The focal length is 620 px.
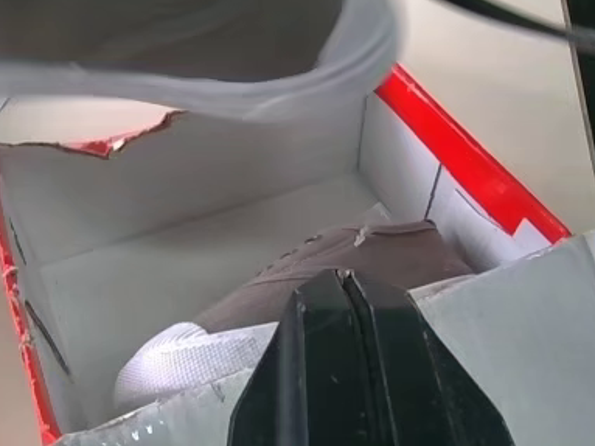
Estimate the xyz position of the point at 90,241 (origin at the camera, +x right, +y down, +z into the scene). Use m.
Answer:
(-0.099, 0.009, 0.292)

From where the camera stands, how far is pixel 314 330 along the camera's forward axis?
0.238ft

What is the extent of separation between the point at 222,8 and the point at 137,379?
112 millimetres

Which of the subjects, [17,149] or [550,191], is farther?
[550,191]

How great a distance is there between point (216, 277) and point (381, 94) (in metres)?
0.117

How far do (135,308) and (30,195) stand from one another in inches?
2.63

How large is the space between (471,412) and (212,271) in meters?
0.235

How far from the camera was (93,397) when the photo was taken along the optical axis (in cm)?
24.6

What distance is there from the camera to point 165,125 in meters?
0.269

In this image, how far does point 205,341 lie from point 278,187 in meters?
0.146

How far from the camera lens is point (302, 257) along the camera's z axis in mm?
230

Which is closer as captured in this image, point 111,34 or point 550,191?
point 111,34

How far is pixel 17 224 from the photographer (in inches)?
10.24

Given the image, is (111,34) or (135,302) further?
(135,302)

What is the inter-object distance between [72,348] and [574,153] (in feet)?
1.010

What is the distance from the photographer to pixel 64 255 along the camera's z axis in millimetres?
291

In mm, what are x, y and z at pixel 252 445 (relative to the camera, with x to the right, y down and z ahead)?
(-5, 23, 62)

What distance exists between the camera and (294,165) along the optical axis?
0.322 m

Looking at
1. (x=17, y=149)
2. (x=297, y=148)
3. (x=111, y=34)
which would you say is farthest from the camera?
(x=297, y=148)

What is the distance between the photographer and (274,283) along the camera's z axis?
21.9 centimetres

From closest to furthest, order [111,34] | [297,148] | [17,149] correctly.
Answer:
1. [111,34]
2. [17,149]
3. [297,148]

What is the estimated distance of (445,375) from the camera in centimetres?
6.9

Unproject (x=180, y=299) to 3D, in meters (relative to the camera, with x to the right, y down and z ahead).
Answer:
(-0.054, 0.035, 0.280)
